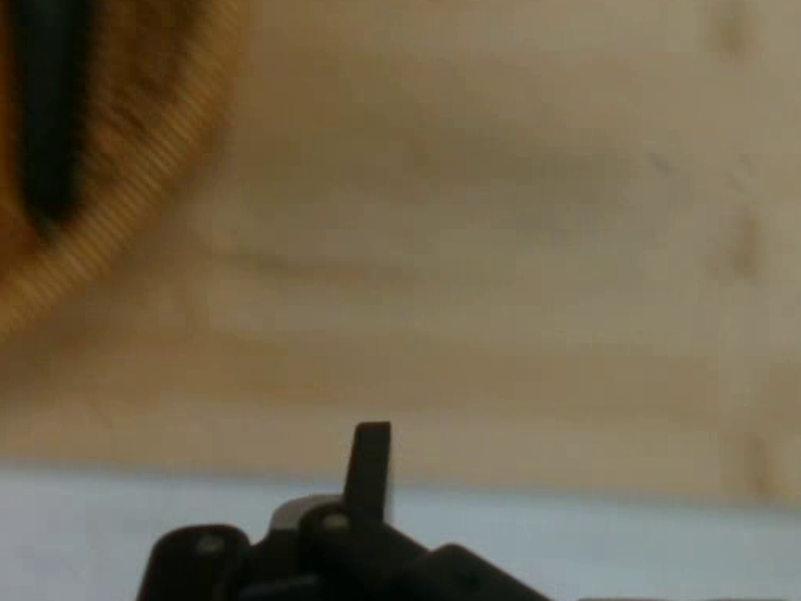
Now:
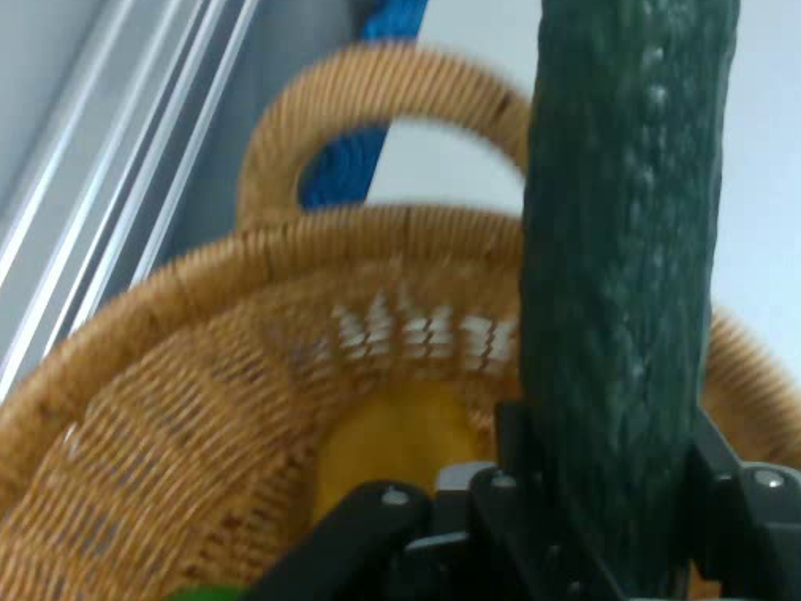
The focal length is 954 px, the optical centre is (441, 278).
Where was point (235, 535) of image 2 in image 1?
out of view
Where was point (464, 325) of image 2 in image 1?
out of view
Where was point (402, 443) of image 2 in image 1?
out of view
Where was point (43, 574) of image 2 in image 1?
out of view
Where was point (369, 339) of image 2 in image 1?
out of view
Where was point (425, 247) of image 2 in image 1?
out of view
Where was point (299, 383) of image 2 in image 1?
out of view
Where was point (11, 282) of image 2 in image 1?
out of view
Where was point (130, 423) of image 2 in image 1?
out of view
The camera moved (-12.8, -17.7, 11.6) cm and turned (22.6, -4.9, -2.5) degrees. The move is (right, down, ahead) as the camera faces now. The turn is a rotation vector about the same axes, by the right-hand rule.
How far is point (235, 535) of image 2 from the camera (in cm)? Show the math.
In image 1: out of view, so can't triangulate
Estimated depth ≈ 33.1 cm
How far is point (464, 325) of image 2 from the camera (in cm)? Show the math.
In image 1: out of view, so can't triangulate
Estimated depth ≈ 31.5 cm
